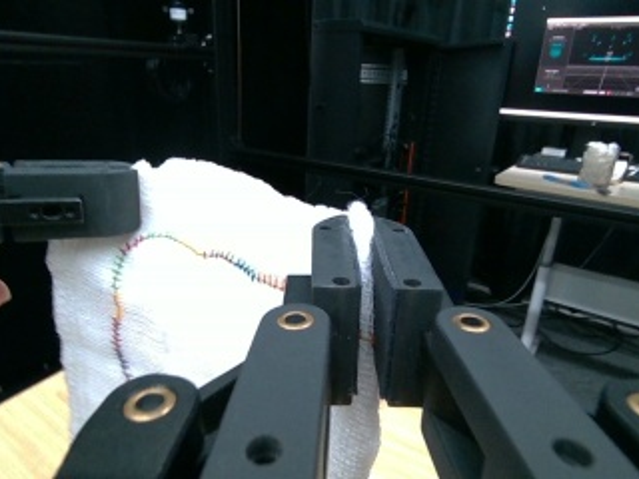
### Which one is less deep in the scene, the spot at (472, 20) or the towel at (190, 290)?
towel at (190, 290)

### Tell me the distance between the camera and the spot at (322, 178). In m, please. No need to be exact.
1.5

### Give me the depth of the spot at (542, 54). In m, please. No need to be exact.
1.4

